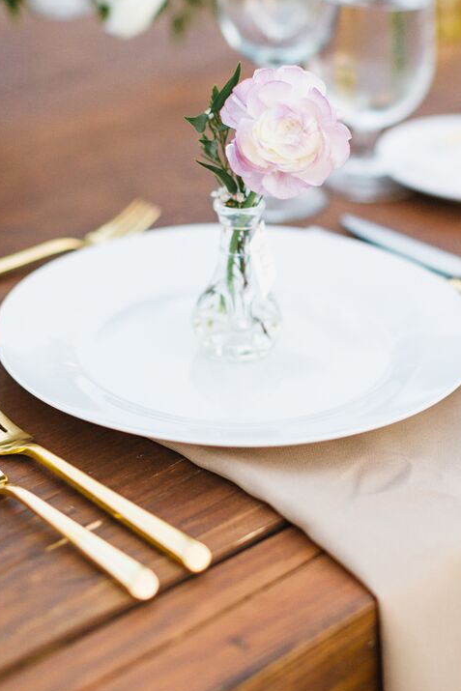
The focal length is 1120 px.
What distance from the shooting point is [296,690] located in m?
0.50

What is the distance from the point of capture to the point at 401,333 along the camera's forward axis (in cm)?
67

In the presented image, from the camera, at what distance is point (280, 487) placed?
567 millimetres

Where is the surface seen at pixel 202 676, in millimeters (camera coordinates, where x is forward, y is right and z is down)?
(473, -12, 138)

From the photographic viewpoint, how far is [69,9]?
4.78ft

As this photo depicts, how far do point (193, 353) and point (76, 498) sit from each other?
0.42ft

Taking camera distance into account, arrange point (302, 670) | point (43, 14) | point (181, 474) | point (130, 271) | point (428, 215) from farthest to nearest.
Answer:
point (43, 14), point (428, 215), point (130, 271), point (181, 474), point (302, 670)

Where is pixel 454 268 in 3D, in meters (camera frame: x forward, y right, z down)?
(0.79, 0.16, -0.05)

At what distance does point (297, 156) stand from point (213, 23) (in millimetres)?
857

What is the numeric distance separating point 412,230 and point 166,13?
628 mm

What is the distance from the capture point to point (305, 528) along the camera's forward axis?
0.55 metres

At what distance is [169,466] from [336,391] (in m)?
0.10

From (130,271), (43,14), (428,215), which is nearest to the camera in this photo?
(130,271)

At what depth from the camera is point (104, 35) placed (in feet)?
4.31

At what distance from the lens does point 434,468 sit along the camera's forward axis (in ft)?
1.92

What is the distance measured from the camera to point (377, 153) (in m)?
0.99

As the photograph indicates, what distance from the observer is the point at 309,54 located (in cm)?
100

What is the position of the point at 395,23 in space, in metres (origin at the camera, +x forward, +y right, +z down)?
(0.92, 0.14, -0.27)

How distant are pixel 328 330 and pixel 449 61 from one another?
2.11 ft

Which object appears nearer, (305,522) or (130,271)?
(305,522)

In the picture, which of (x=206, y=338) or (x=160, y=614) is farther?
(x=206, y=338)

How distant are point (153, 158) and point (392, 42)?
0.24m
